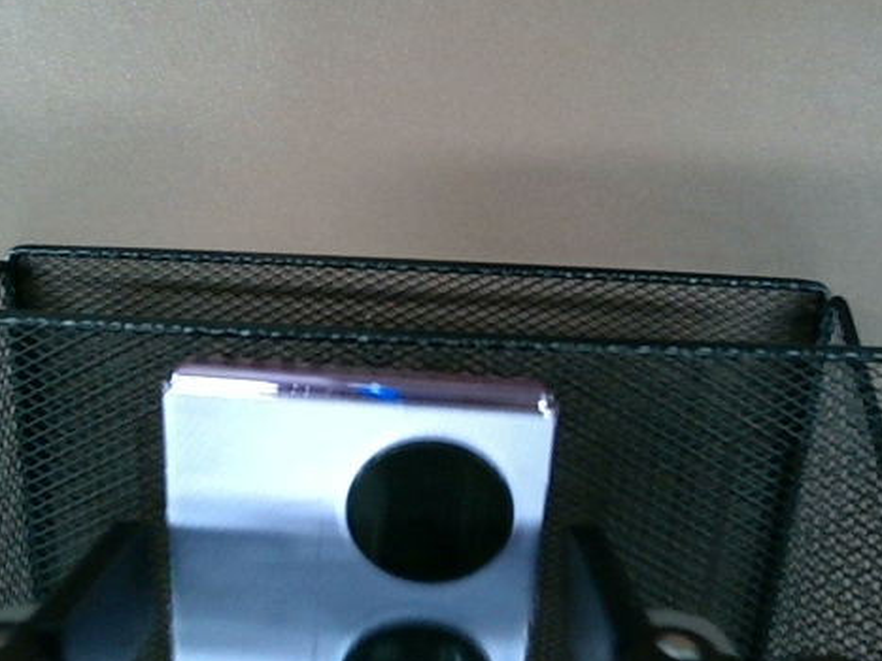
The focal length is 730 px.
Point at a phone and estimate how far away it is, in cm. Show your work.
Pixel: (356, 512)
Edges: (170, 547), (537, 547)
Span in pixels = 537 - 170 = 367 px
Physical span: about 7.3 cm
Distance = focal length * physical span / span in pixels = 730 * 7.3 / 367 = 14.5 cm
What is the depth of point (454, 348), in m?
0.159
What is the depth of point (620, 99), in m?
0.204
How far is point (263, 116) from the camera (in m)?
0.207
